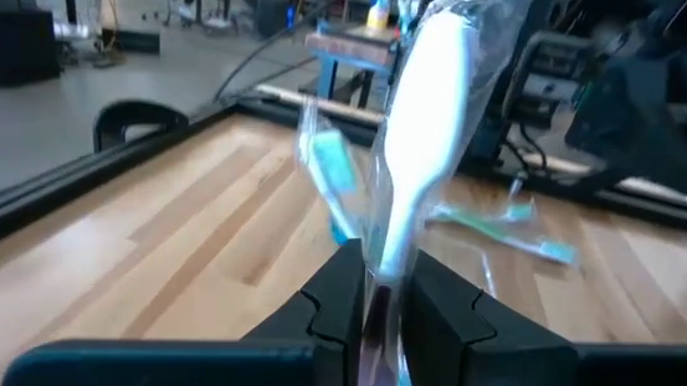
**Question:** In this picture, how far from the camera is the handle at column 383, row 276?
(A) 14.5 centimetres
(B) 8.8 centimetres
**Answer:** (B)

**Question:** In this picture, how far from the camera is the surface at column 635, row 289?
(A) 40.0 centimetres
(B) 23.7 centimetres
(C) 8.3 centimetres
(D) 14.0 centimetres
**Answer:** (A)

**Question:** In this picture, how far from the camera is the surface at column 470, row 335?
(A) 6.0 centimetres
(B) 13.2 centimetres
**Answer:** (A)

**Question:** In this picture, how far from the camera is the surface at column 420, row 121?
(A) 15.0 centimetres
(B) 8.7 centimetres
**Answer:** (B)

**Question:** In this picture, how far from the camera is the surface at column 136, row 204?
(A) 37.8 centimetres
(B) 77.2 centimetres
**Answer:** (A)

